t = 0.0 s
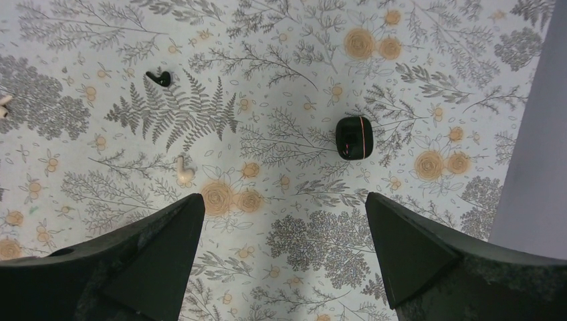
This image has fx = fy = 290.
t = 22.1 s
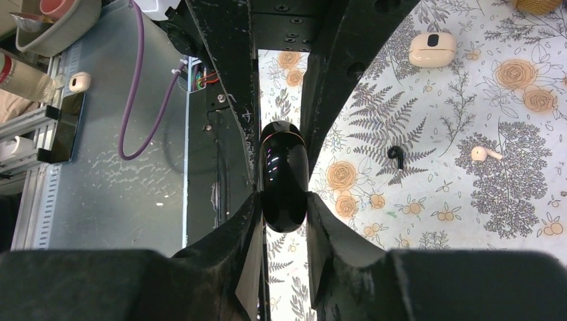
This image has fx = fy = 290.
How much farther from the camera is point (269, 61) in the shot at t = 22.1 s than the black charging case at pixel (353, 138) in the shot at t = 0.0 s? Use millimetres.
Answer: 135
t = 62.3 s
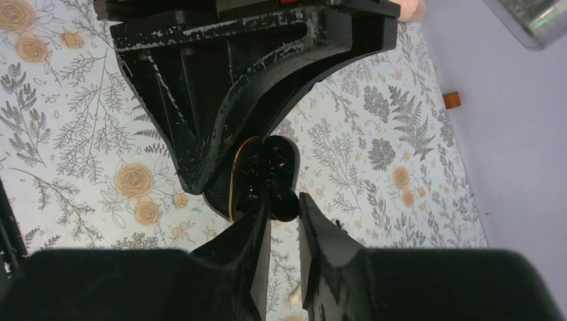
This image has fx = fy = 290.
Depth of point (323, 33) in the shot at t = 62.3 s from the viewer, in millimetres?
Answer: 74
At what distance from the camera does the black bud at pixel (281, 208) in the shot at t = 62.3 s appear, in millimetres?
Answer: 143
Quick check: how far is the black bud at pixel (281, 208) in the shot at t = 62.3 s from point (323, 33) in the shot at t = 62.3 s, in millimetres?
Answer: 90
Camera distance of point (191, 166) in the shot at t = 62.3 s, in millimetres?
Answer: 148
